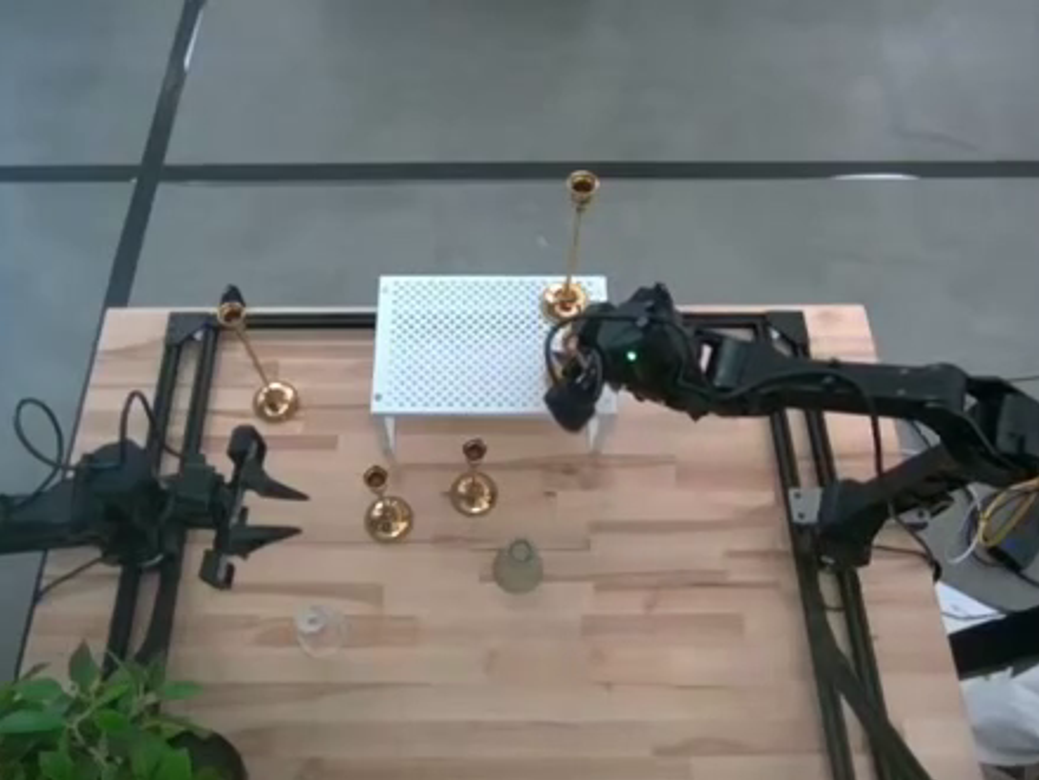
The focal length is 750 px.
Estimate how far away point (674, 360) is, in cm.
77.1
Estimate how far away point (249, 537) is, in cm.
84.4
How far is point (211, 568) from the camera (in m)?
0.817
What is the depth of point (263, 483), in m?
0.870
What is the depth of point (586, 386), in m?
0.883
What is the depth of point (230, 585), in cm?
86.5
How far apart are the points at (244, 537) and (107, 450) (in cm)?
17.2
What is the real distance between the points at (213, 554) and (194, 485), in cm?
8.1
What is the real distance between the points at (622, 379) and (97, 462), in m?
0.576
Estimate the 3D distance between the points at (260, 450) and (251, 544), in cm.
12.2
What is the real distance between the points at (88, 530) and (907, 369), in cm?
86.7
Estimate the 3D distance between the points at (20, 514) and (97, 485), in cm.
15.1
